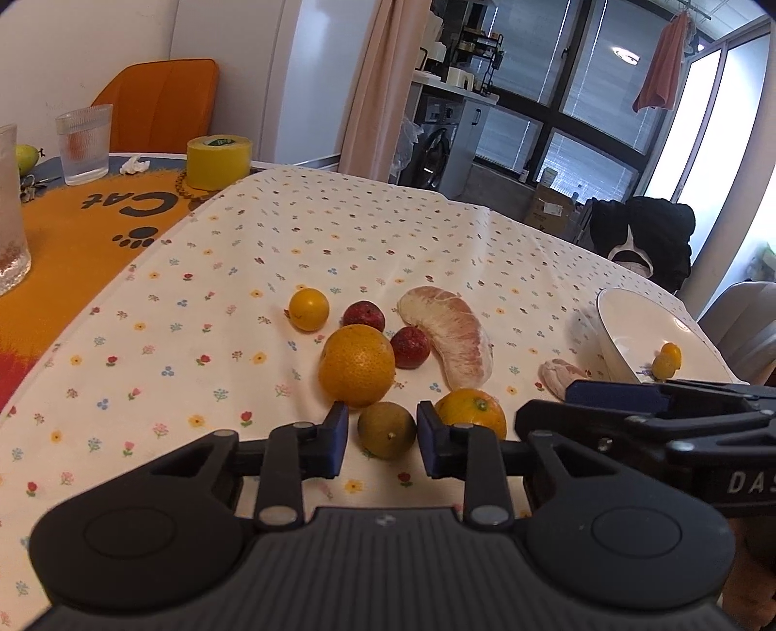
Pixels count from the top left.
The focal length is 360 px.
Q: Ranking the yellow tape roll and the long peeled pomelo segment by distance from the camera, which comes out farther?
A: Farther: the yellow tape roll
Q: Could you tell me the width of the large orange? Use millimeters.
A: Just about 36 millimetres.
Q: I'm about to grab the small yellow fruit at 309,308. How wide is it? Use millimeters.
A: About 25 millimetres.
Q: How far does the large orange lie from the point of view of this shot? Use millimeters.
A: 165 millimetres, roughly.
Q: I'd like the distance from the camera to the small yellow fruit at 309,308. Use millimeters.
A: The depth is 209 millimetres.
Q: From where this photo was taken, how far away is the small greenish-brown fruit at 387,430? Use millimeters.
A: I'd estimate 154 millimetres.
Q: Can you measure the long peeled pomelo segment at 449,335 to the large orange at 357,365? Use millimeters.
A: They're about 83 millimetres apart.
